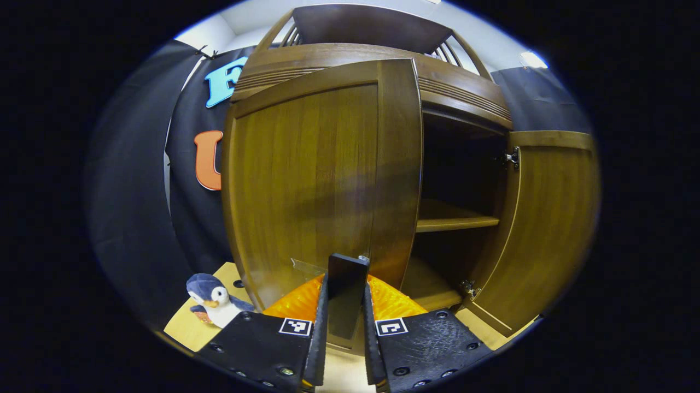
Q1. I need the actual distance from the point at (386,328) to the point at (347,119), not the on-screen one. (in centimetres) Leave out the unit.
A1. 15.9

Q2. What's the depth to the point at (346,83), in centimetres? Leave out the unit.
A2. 12.0

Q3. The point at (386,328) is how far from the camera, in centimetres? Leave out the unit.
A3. 5.7

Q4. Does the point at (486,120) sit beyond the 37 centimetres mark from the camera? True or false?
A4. false

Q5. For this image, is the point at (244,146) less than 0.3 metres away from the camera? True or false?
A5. true

